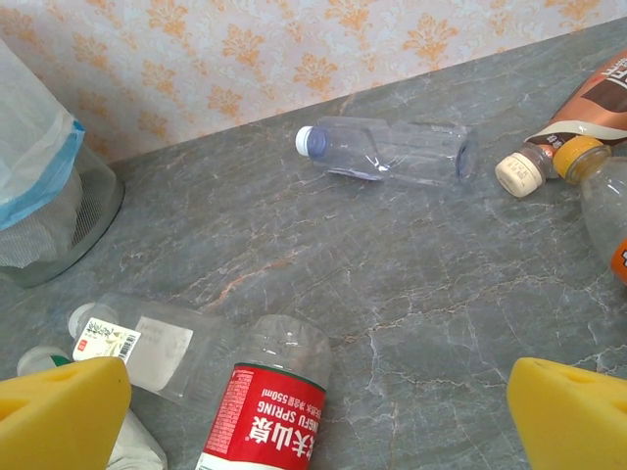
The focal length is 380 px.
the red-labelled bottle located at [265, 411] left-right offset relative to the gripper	left: 3.1 cm
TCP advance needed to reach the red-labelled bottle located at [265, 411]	8.6 cm
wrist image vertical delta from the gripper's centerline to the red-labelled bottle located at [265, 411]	down: 12.0 cm
